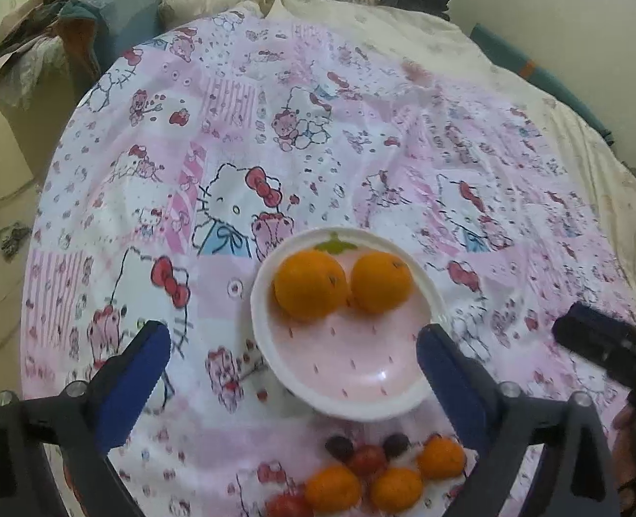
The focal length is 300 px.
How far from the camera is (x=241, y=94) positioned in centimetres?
41.1

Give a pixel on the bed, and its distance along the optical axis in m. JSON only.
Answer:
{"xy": [389, 132], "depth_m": 0.462}

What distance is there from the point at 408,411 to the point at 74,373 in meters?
0.299

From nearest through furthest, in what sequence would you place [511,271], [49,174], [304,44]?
[49,174] < [511,271] < [304,44]

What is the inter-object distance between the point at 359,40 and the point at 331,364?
0.831m

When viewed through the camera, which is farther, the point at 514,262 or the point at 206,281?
the point at 514,262

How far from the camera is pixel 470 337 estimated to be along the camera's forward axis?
0.992ft

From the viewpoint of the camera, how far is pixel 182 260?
25.9cm

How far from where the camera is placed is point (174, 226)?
26.6 centimetres

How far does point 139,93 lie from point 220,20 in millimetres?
306

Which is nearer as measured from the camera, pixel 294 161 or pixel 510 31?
pixel 294 161

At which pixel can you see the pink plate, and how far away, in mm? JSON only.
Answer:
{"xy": [340, 362], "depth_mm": 265}

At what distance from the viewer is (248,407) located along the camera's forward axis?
0.721 feet

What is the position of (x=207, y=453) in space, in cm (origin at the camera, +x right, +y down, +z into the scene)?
(-7.9, 15.0, 18.4)

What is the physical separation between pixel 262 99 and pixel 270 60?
121 mm

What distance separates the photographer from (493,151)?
510mm

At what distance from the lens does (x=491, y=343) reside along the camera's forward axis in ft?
1.022

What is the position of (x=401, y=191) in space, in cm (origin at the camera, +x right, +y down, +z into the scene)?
(11.8, -9.1, 40.4)

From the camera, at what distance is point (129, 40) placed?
11.69 inches
